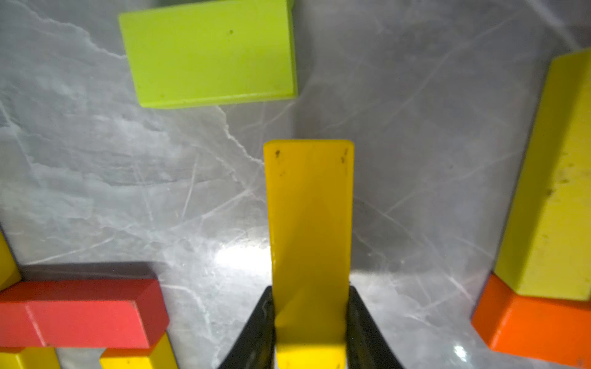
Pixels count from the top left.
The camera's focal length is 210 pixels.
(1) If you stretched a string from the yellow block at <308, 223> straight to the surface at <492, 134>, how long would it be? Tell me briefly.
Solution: approx 8.7 cm
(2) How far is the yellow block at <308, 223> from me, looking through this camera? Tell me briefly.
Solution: About 7.0 cm.
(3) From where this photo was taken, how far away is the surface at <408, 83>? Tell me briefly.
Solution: Close to 8.6 cm.
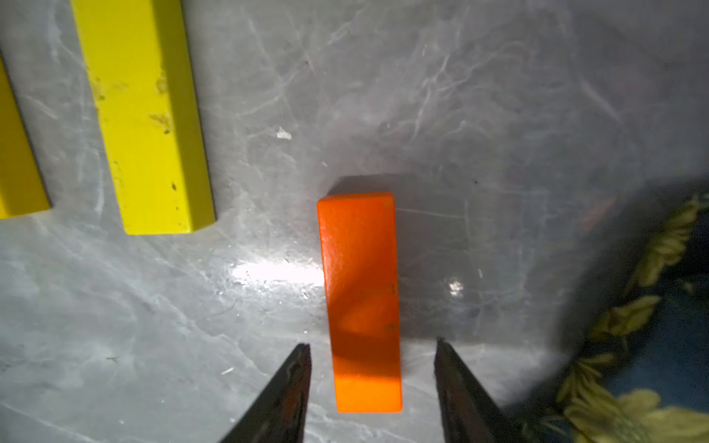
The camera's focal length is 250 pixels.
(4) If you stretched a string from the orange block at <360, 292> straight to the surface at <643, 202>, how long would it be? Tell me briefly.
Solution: approx 11.5 cm
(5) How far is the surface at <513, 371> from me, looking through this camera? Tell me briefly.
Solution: About 11.6 cm.
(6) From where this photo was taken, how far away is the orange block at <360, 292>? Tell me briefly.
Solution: Close to 9.0 cm.
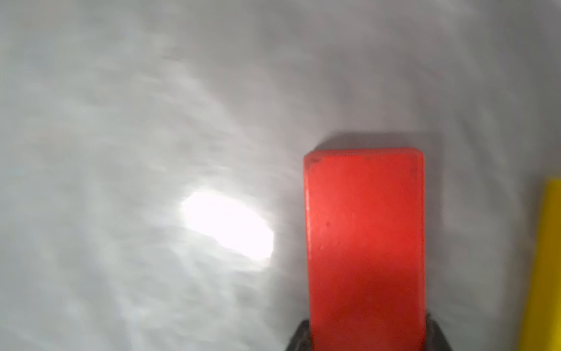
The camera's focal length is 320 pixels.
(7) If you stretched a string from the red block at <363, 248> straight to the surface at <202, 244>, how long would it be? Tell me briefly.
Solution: approx 4.9 cm
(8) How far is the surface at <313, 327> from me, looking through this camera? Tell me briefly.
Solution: About 8.1 cm.
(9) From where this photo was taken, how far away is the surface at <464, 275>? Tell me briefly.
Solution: Close to 8.8 cm.
